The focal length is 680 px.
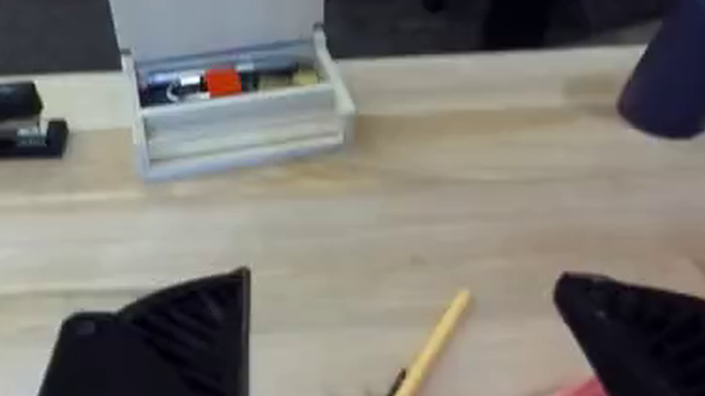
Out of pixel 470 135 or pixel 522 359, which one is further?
pixel 470 135

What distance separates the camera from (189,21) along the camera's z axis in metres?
0.584

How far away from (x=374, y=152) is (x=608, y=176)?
191 millimetres

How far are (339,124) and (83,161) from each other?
22.3cm

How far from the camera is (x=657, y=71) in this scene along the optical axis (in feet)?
2.020

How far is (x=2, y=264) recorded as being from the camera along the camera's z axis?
482mm

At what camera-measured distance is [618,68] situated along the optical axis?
709 millimetres

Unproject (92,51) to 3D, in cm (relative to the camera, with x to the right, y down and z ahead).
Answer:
(-86.2, -49.0, 219.1)

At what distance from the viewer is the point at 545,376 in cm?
46.1

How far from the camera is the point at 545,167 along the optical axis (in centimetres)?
60.2

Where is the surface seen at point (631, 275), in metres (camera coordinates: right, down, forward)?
(0.199, 0.057, 0.526)

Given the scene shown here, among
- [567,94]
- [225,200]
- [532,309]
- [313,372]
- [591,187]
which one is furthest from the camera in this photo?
[567,94]

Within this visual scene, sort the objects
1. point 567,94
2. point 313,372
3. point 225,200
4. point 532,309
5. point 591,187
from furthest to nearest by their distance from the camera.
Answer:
point 567,94, point 591,187, point 225,200, point 532,309, point 313,372

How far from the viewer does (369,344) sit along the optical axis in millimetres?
465

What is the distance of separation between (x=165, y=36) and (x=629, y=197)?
1.333ft

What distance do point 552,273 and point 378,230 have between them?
129 millimetres

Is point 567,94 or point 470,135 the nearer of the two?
point 470,135

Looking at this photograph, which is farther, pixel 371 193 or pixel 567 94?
pixel 567 94

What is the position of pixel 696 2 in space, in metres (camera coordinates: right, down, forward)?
(0.259, -0.148, 0.575)

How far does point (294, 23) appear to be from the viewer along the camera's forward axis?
2.027 feet

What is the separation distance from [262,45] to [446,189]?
0.690ft

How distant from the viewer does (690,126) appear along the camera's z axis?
0.631m

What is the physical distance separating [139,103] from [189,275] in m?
0.173
